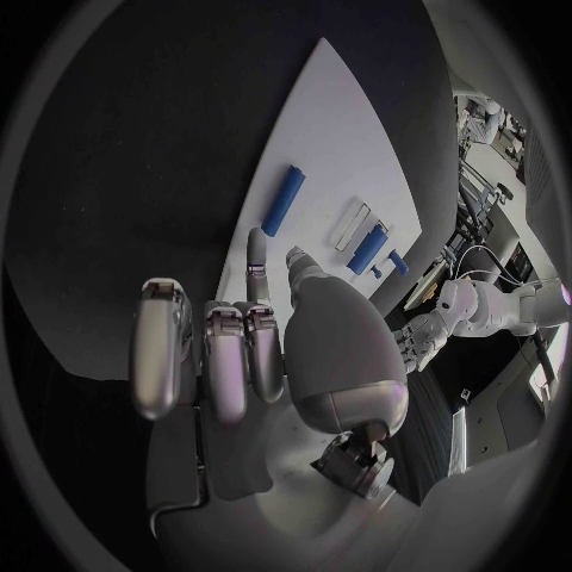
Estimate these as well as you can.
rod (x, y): 283,200
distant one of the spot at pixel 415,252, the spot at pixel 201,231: The spot at pixel 415,252
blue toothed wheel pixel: Blue toothed wheel not found
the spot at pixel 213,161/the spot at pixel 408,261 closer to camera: The spot at pixel 213,161
